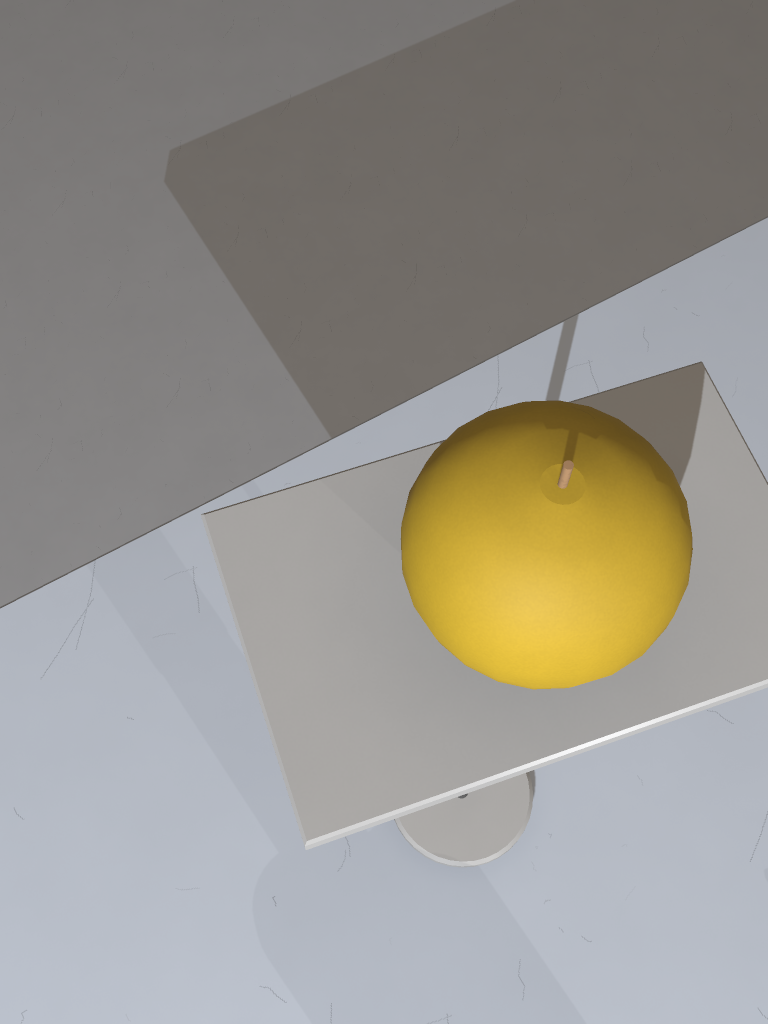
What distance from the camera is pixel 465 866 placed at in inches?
24.14

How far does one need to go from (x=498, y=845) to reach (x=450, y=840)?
0.025 metres

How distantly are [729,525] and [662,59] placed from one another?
1.651 metres

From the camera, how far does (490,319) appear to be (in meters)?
1.630

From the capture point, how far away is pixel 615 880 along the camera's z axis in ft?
2.019

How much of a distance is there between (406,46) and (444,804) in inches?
58.93

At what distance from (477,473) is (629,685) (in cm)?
9.0

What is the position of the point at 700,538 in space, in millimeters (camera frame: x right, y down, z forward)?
(98, 8, 371)

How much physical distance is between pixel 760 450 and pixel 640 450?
1.456ft

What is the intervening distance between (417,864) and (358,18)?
5.154 ft

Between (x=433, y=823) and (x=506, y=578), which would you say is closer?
(x=506, y=578)

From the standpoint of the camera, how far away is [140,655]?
0.666 m

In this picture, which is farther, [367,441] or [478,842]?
[367,441]

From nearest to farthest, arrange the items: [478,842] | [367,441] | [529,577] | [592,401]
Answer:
1. [529,577]
2. [592,401]
3. [478,842]
4. [367,441]

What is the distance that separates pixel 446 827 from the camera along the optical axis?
0.618 m

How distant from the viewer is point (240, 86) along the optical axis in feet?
5.933

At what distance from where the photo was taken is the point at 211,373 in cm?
159.1

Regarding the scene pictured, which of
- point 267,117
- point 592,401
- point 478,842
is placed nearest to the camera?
point 592,401

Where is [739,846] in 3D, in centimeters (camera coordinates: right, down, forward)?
(18.4, 17.3, 62.3)

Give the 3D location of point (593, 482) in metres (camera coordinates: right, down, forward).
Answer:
(0.052, -0.007, 0.298)

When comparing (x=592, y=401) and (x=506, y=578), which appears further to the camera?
(x=592, y=401)

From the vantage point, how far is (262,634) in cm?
35.7

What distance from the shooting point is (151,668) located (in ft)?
2.174
